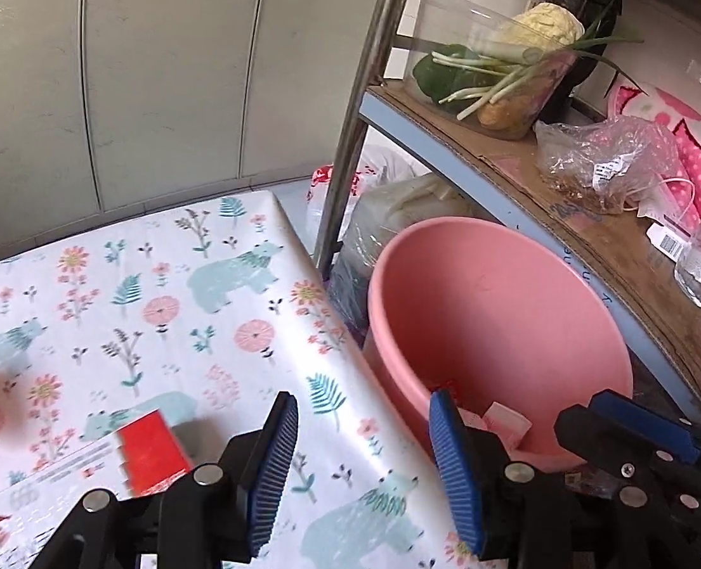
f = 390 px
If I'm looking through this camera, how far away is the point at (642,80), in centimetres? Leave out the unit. 46.5
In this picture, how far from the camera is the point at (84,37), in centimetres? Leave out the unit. 52.3
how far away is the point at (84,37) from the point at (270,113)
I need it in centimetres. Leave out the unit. 52.8
